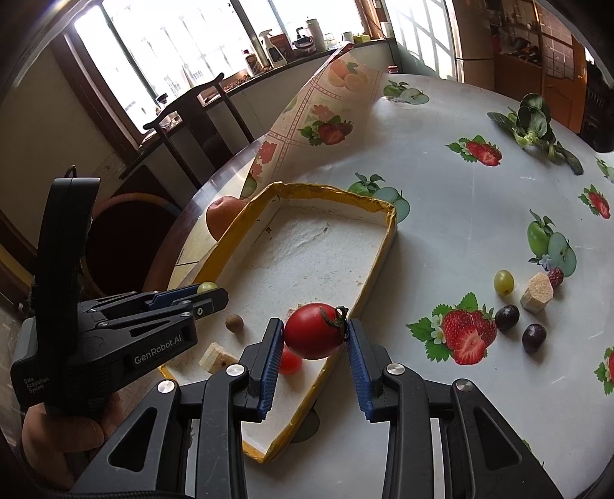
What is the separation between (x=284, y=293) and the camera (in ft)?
0.91

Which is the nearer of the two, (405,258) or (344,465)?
(344,465)

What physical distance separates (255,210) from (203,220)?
0.25 meters

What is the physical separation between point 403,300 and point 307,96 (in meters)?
0.37

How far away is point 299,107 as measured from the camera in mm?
353

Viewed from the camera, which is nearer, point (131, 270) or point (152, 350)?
point (152, 350)

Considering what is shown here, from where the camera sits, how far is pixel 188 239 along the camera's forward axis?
476 millimetres

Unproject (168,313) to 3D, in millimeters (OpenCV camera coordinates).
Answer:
(-83, 28, 116)

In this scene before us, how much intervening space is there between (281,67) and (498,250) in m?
1.34

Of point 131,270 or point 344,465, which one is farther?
point 131,270

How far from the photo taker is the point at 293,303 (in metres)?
0.27

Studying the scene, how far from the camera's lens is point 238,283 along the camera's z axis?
304 mm

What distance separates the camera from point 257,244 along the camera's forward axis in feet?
1.08

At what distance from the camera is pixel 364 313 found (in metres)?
0.23

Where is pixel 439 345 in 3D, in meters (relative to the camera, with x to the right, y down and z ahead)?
(0.120, 0.077, 0.191)

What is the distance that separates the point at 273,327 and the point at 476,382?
0.19 meters

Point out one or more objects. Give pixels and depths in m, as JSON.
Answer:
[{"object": "red tomato", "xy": [314, 331], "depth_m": 0.111}, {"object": "tablecloth", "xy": [441, 184], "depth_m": 0.267}]

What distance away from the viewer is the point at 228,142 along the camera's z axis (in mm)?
1074
